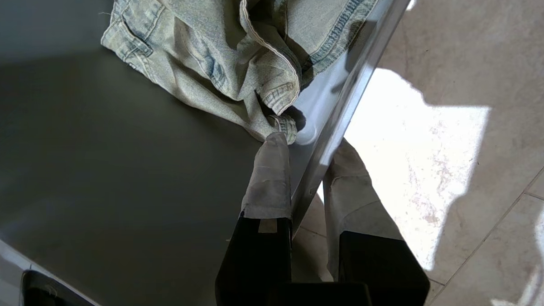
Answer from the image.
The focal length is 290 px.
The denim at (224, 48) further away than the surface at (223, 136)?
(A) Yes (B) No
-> (B) No
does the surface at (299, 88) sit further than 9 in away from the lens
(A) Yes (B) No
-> (A) Yes
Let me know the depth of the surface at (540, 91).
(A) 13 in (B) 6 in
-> (A) 13 in
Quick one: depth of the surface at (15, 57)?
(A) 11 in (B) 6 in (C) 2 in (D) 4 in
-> (A) 11 in
